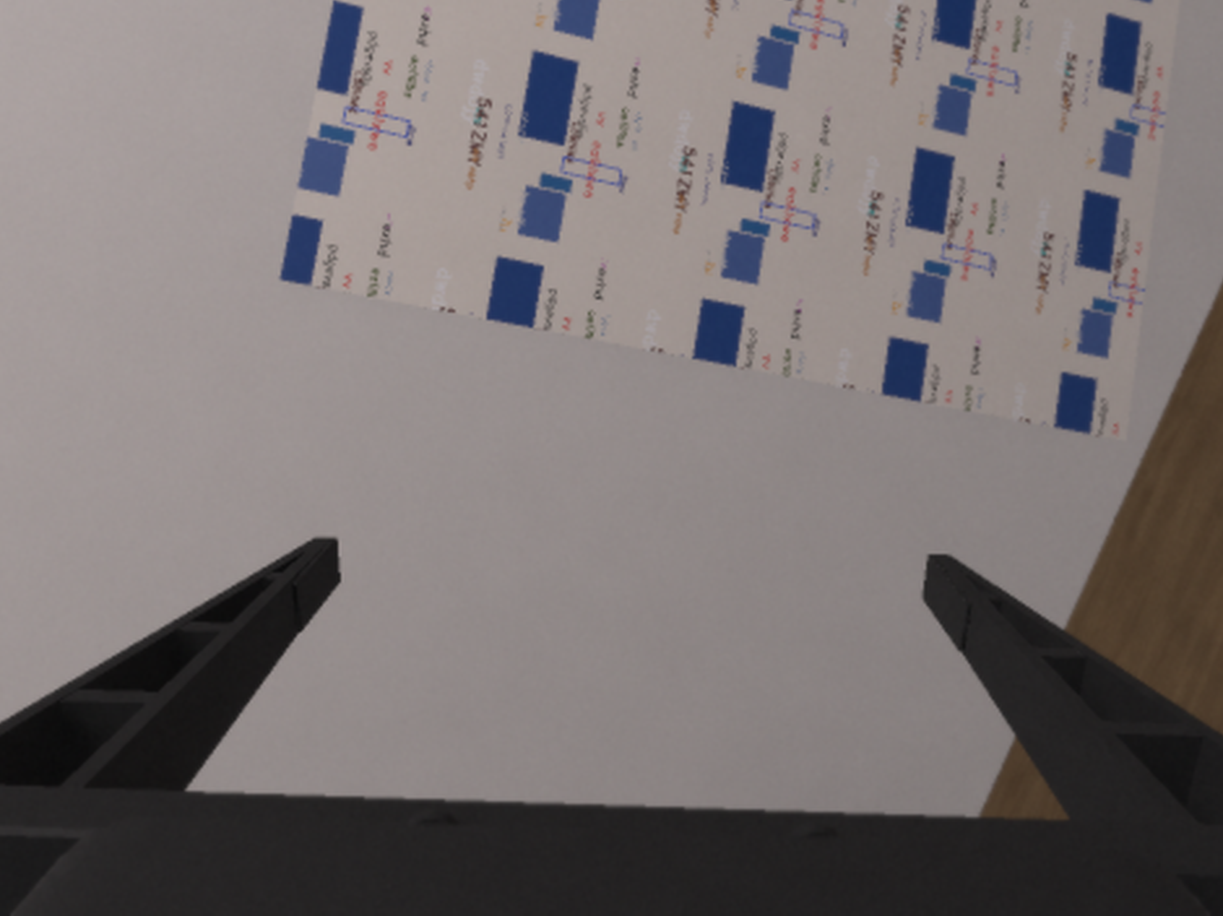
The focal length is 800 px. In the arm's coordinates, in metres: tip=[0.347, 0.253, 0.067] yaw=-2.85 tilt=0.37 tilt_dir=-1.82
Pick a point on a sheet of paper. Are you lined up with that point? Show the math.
Sheet of paper: pixel (761, 141)
Going straight down, the gripper lands at: (564, 515)
Offset right in the picture ~ 0.062 m
Offset up in the picture ~ 0.127 m
Picture right, in the arm's axes = (cos(yaw), sin(yaw)) = (cos(-2.85), sin(-2.85)) = (-0.958, -0.287)
Picture up, in the arm's axes = (-sin(yaw), cos(yaw)) = (0.287, -0.958)
Move = offset right * picture right + offset up * picture up = 0.062 * (-0.958, -0.287) + 0.127 * (0.287, -0.958) = (-0.023, -0.139) m
New position = tip + move = (0.347, 0.253) + (-0.023, -0.139) = (0.324, 0.114) m
Distance to move = sqrt((-0.023)**2 + (-0.139)**2) = 0.141 m
Lined up (within 0.02 m)? 0.141 >= 0.02, so no
